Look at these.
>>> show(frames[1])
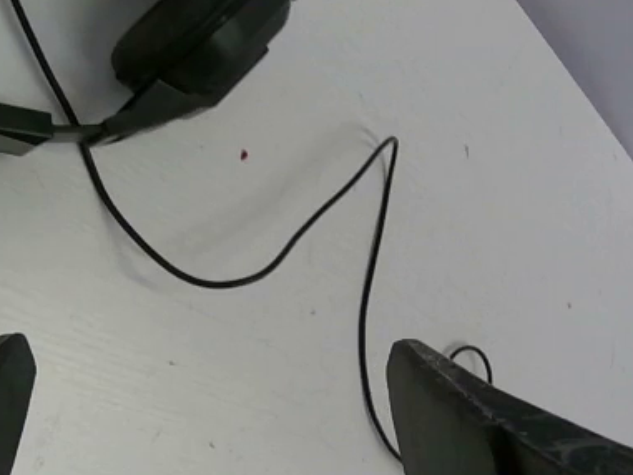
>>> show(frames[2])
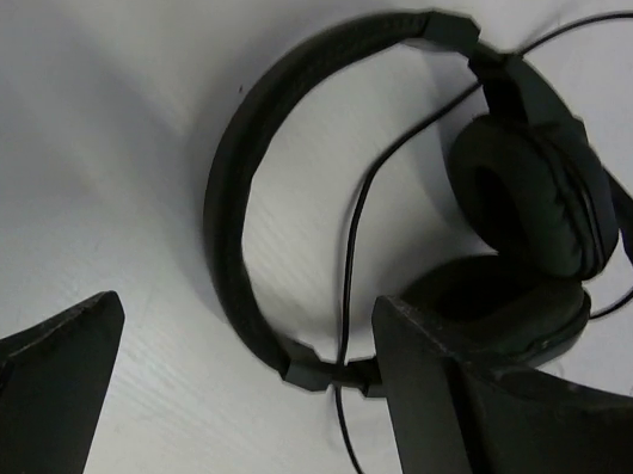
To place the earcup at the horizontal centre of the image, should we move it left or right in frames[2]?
left
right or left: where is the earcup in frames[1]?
left
